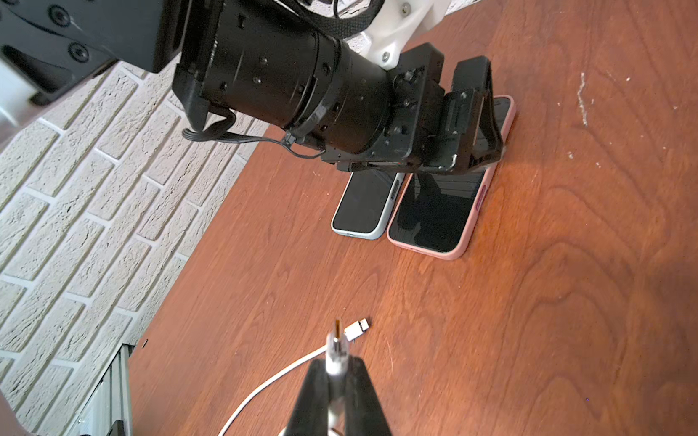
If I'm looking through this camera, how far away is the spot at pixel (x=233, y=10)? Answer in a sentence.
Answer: From the viewpoint of this photo, the spot at pixel (x=233, y=10) is 0.124m away.
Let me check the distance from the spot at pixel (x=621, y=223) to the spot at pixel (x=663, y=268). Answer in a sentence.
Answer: Measured in 3D, the distance from the spot at pixel (x=621, y=223) to the spot at pixel (x=663, y=268) is 0.029m.
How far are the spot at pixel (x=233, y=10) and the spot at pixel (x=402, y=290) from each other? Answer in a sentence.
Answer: The spot at pixel (x=233, y=10) and the spot at pixel (x=402, y=290) sit about 0.212m from each other.
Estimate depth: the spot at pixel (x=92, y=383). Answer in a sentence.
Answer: In camera coordinates, the spot at pixel (x=92, y=383) has a depth of 0.593m.
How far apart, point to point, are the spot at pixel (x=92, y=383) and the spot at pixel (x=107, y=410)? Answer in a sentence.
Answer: A straight line from the spot at pixel (x=92, y=383) to the spot at pixel (x=107, y=410) would be 0.138m long.
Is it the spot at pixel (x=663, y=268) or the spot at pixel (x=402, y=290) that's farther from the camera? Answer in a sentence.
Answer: In terms of distance to the camera, between the spot at pixel (x=663, y=268) and the spot at pixel (x=402, y=290) the larger belongs to the spot at pixel (x=402, y=290).
